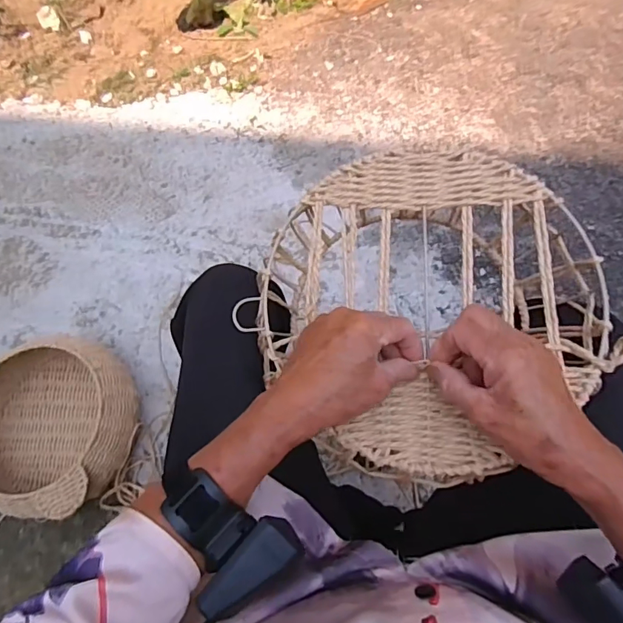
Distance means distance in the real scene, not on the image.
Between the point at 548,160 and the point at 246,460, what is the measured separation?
1.282 meters

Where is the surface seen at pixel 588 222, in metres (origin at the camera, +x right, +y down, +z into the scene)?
(0.649, -0.212, 1.147)

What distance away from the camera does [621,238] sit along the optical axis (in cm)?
114.0

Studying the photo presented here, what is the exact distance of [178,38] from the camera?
149.3 centimetres

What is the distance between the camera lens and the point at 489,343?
335 mm

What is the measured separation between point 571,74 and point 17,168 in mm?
1642

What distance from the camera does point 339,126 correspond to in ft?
4.271

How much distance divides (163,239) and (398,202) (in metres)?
0.791

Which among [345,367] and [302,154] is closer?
[345,367]

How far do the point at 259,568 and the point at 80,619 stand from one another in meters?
0.103

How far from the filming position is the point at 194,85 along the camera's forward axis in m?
1.379

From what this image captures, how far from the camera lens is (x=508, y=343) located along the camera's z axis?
331mm

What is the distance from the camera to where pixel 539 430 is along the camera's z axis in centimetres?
31.1

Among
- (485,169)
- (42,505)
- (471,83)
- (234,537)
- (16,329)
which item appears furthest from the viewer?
(471,83)

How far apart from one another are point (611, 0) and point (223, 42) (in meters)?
1.347

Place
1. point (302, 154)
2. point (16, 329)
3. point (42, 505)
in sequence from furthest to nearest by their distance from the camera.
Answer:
point (302, 154) → point (16, 329) → point (42, 505)

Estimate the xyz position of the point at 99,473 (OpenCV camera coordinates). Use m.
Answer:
(-0.349, 0.265, 0.746)

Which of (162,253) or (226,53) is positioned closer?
(162,253)

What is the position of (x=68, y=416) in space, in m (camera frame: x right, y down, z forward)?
(-0.471, 0.203, 0.870)

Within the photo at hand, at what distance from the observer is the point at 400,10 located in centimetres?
157.8

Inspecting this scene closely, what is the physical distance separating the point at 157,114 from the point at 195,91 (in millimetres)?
143

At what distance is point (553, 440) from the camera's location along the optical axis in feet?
1.010
